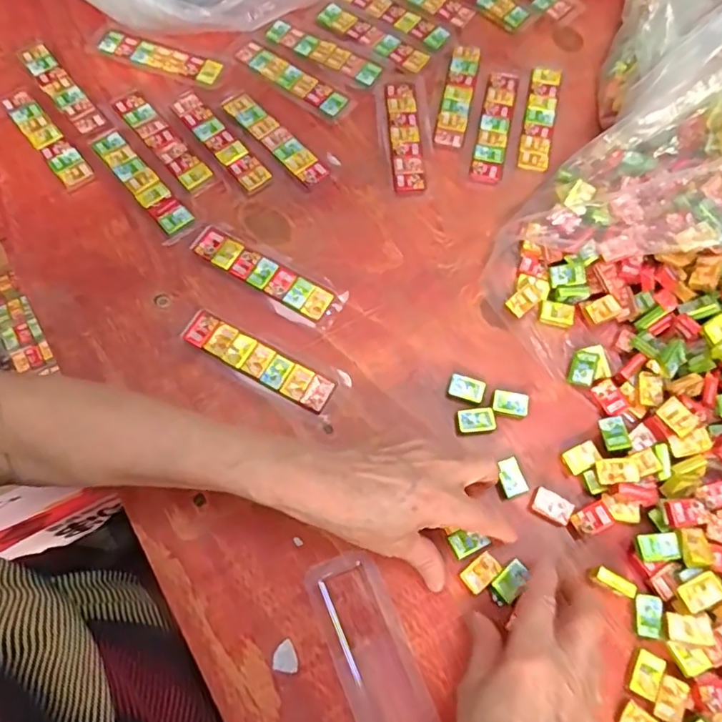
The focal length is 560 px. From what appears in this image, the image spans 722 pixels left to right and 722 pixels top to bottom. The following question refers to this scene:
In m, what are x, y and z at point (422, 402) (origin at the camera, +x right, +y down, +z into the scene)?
(0.046, 0.031, 0.417)

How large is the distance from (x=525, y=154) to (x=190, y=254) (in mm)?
300

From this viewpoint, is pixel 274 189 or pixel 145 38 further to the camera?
pixel 145 38

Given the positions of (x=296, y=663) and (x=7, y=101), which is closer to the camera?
(x=296, y=663)

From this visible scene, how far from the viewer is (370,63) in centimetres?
52.8

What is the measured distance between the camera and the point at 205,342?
0.422m

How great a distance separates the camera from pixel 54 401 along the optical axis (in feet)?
1.053

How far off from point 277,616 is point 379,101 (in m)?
0.434

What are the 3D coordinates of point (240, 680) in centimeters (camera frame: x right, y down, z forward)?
(-7.5, 19.9, 34.8)

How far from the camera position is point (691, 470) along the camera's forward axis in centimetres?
38.3

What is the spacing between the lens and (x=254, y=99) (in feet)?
1.655

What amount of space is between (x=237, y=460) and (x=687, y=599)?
11.49 inches

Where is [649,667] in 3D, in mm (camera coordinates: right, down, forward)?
(180, 191, 349)

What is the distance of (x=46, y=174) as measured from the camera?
479 mm

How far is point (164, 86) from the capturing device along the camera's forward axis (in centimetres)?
51.5

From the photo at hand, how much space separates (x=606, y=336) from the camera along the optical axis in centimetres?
43.3

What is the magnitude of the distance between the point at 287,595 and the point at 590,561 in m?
0.203

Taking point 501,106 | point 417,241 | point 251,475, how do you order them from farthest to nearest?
1. point 501,106
2. point 417,241
3. point 251,475

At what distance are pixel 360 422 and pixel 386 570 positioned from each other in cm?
10.3

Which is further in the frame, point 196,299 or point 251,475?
point 196,299

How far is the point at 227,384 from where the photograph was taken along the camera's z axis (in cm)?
41.6

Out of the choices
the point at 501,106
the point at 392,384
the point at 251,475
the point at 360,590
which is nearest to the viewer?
the point at 251,475

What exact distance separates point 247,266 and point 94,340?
131 mm
